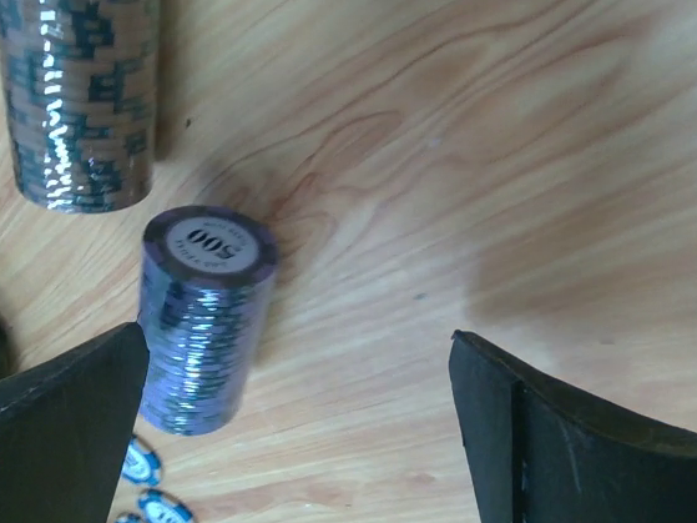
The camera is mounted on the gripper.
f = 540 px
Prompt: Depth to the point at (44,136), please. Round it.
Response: 13 cm

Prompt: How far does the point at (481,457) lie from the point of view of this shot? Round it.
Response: 12 cm

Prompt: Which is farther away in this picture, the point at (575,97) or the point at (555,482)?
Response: the point at (575,97)

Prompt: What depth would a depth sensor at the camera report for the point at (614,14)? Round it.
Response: 11 cm

